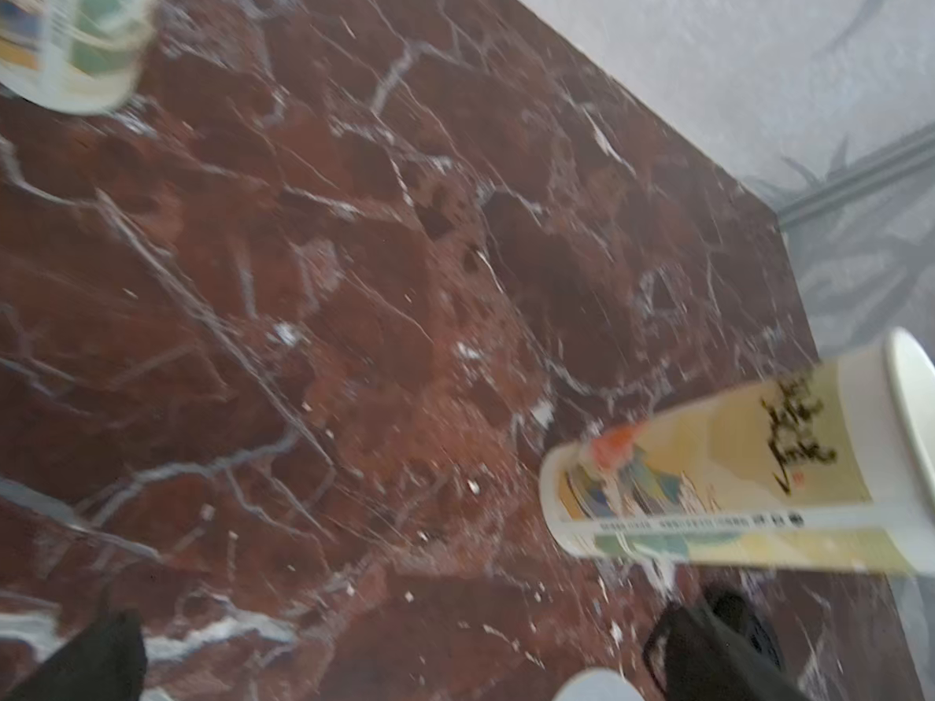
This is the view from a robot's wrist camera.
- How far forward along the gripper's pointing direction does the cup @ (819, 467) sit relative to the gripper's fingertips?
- 9.0 centimeters more.
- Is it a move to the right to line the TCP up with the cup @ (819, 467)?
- yes
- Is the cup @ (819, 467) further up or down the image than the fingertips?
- The cup @ (819, 467) is further up in the image.
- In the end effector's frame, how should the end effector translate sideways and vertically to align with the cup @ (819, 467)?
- Move the gripper 15.4 centimeters right and 3.9 centimeters down.
